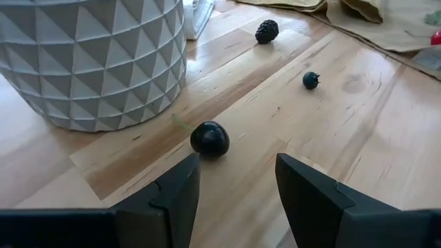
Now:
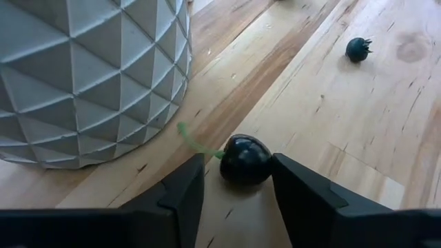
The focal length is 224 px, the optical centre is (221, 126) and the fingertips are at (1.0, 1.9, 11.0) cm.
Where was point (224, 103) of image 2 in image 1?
[205, 105]
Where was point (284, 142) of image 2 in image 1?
[243, 133]
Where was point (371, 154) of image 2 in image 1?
[306, 148]
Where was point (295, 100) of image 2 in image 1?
[258, 108]
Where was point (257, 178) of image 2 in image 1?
[217, 150]
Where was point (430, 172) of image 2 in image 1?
[348, 164]
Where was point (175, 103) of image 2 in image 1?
[168, 97]
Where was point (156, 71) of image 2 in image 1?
[156, 68]
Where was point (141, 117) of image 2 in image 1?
[142, 97]
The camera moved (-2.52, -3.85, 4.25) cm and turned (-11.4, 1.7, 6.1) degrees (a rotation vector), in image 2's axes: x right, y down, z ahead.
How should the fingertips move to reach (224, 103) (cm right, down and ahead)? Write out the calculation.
In image 1: (205, 105)
Lens distortion: small
Without the rotation = (205, 105) rotated by (11.4, -1.7, -6.1) degrees = (193, 61)
Disparity in y = 61 − 103 = -42 px
Pixels from centre = 61 − 126 = -65 px
Depth = (focal length × move down − pixels from centre × move ahead) / disparity = (224 × (-3.85) − (-65) × 4.25) / (-42) = (-862.4 − (-276.25)) / (-42) = -586.15 / (-42) = 14.0 cm
Right of the camera = (x − centre x) × depth / focal length = (224 − 221) × 14.0 / 224 = 0.2 cm
Down from the camera = (y − centre y) × depth / focal length = (103 − 126) × 14.0 / 224 = -1.4 cm
From the fingertips = (right, down, depth) − fingertips = (0.2, -1.4, 14.0) − (1.0, 1.9, 11.0) = (-0.8, -3.3, 3.0) cm
Between the fingers? no
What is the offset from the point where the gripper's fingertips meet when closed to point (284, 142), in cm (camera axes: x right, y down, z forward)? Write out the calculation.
In image 1: (243, 133)
Lens distortion: small
Without the rotation = (243, 133) rotated by (11.4, -1.7, -6.1) degrees = (235, 86)
Disparity in y = 86 − 142 = -56 px
Pixels from centre = 86 − 126 = -40 px
Depth = (focal length × move down − pixels from centre × move ahead) / disparity = (224 × (-3.85) − (-40) × 4.25) / (-56) = (-862.4 − (-170)) / (-56) = -692.4 / (-56) = 12.4 cm
Right of the camera = (x − centre x) × depth / focal length = (284 − 221) × 12.4 / 224 = 3.5 cm
Down from the camera = (y − centre y) × depth / focal length = (142 − 126) × 12.4 / 224 = 0.9 cm
From the fingertips = (right, down, depth) − fingertips = (3.5, 0.9, 12.4) − (1.0, 1.9, 11.0) = (2.5, -1.0, 1.4) cm
Between the fingers? no
